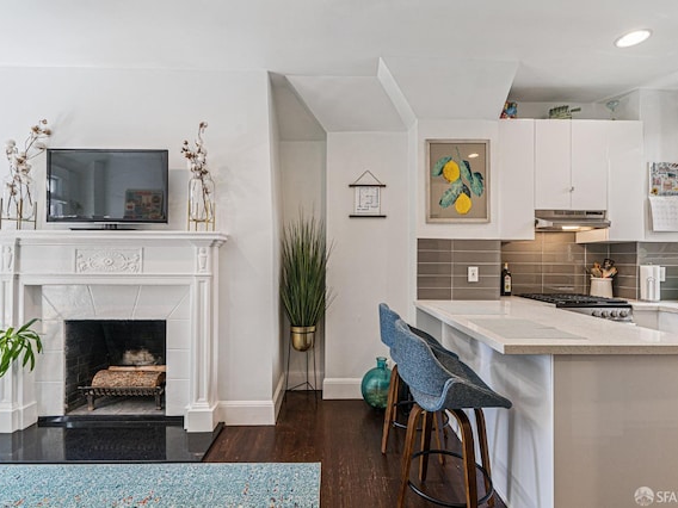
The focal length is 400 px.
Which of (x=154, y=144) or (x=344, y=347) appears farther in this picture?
(x=344, y=347)

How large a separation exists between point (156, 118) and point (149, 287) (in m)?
1.23

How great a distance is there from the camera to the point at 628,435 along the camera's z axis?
154 centimetres

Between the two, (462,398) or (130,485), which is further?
(130,485)

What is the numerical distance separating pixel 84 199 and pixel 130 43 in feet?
3.55

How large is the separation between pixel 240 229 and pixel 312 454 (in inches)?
61.8

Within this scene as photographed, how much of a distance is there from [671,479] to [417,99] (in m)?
2.58

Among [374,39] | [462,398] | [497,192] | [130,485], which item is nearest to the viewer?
[462,398]

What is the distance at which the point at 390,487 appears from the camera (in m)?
2.10

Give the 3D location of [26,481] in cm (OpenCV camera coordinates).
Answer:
(-165, 120, 210)

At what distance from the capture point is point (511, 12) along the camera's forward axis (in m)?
2.24

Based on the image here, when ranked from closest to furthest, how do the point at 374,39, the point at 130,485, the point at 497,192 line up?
the point at 130,485
the point at 374,39
the point at 497,192

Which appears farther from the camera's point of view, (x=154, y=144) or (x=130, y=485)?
(x=154, y=144)

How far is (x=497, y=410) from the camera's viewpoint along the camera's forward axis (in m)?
2.05

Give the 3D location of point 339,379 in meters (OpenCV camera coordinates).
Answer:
(0.00, 1.07, 3.43)

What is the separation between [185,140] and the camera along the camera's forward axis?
115 inches

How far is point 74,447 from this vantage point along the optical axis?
244 cm

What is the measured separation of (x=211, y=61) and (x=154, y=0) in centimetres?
70

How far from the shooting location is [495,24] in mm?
2360

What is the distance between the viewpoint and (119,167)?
2780 mm

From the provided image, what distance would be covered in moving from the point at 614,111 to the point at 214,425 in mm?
3994

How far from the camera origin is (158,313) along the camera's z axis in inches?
111

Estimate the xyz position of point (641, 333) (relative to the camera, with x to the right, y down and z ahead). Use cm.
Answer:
(127, 33, 172)
